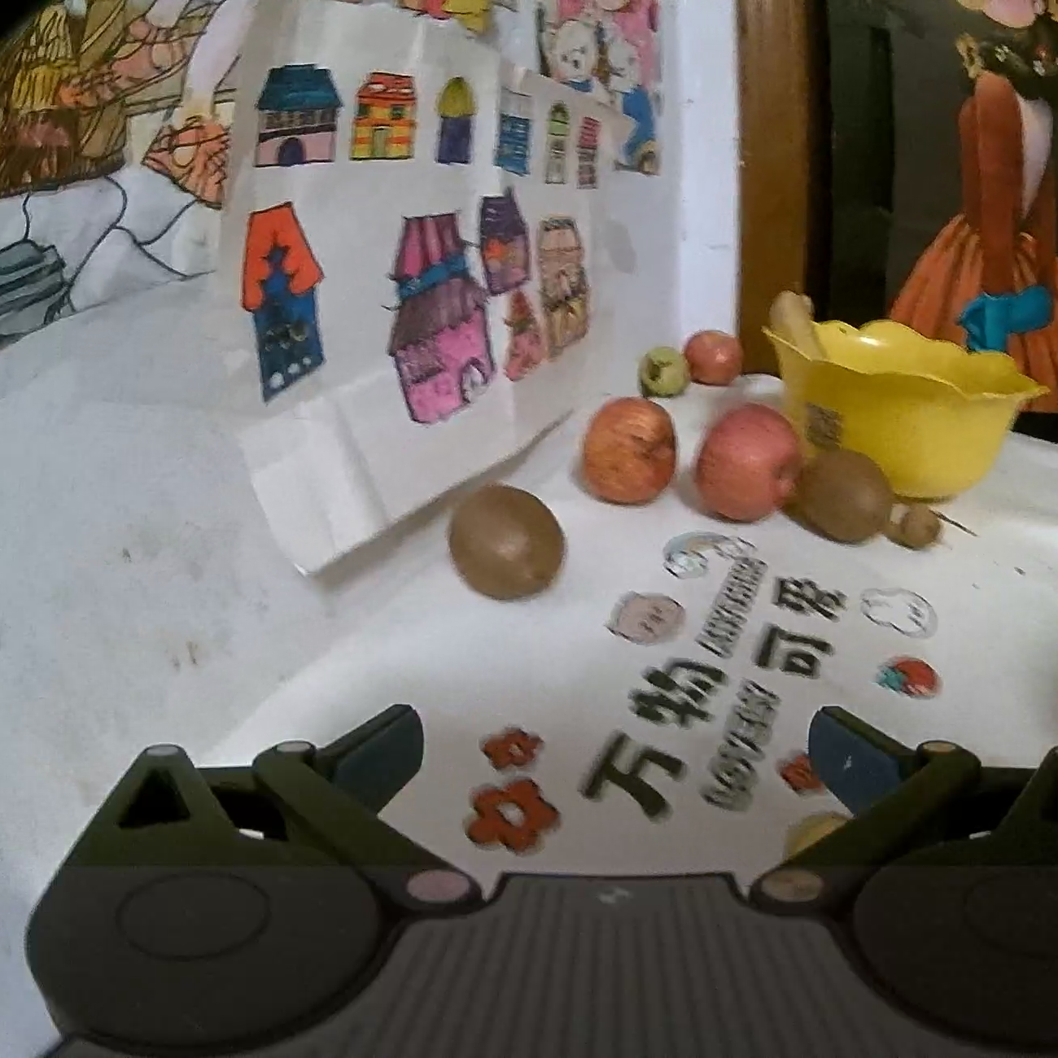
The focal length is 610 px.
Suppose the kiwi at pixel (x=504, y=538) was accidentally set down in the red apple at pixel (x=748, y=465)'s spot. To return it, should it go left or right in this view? left
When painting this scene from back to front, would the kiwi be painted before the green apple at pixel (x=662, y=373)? no
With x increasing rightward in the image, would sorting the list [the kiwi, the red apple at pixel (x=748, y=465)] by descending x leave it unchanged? no
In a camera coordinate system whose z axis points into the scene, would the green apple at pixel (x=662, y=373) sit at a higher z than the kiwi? yes
